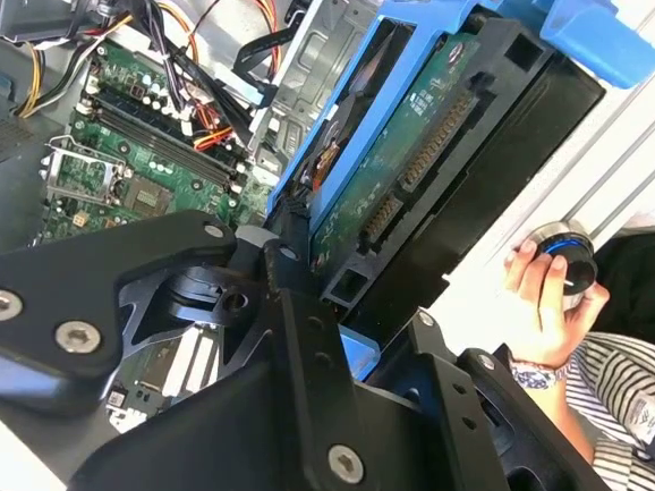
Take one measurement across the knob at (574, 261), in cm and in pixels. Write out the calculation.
True size ≈ 7.2 cm
Opposite edges: (549, 225), (590, 285)
Size in the image = √((590 - 549)² + (285 - 225)²) = 73 px
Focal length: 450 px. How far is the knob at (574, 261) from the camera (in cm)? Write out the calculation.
Distance from the camera = focal length × true size / size in the image = 450 × 7.2 / 73 = 44.4 cm
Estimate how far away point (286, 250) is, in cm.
12.2
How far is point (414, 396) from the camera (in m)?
0.099
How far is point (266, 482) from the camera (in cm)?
6.2
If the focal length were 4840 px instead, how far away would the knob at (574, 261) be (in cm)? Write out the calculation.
Distance from the camera = focal length × true size / size in the image = 4840 × 7.2 / 73 = 477.4 cm
